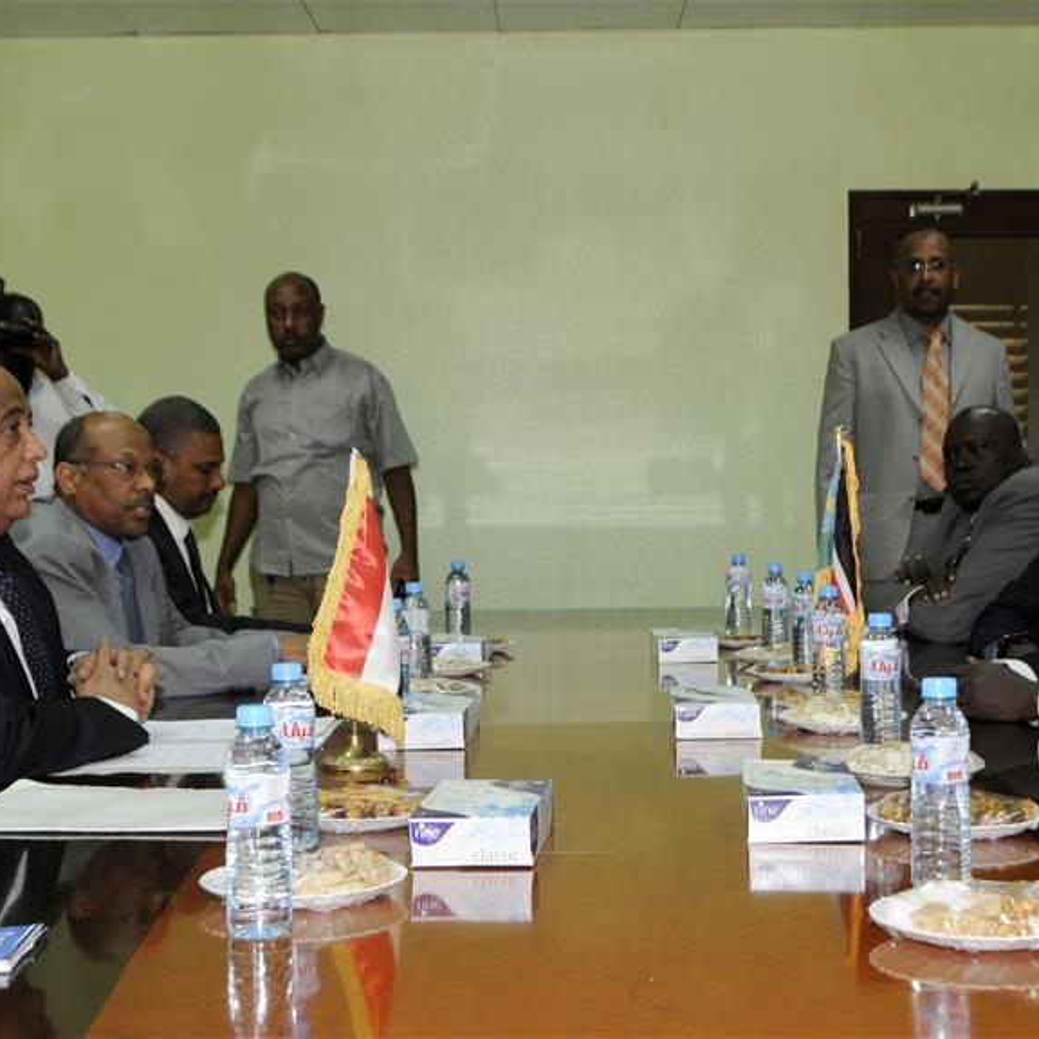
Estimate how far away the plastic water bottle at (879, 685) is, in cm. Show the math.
Edge pixels: (881, 612), (882, 743)
Physical span ≈ 20.5 cm
Apparent span = √((882 - 881)² + (743 - 612)²) = 131 px
Focal length ≈ 1600 px
Distance = focal length × physical span / apparent span = 1600 × 20.5 / 131 = 250.4 cm
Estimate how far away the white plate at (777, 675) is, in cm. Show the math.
Edge pixels: (751, 676), (812, 676)
Physical span ≈ 12.9 cm
Apparent span = 812 - 751 = 61 px
Distance = focal length × physical span / apparent span = 1600 × 12.9 / 61 = 338.4 cm
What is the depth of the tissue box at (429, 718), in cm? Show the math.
Edge pixels: (381, 739), (469, 741)
Physical span ≈ 14.7 cm
Apparent span = √((469 - 381)² + (741 - 739)²) = 88 px
Distance = focal length × physical span / apparent span = 1600 × 14.7 / 88 = 267.3 cm
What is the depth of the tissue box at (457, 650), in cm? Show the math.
Edge pixels: (431, 648), (488, 648)
Physical span ≈ 13.7 cm
Apparent span = 488 - 431 = 57 px
Distance = focal length × physical span / apparent span = 1600 × 13.7 / 57 = 384.6 cm
